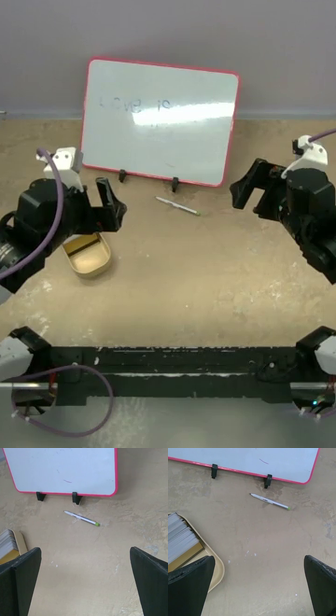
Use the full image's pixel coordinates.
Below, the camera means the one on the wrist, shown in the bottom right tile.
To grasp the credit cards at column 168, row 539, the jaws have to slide left.
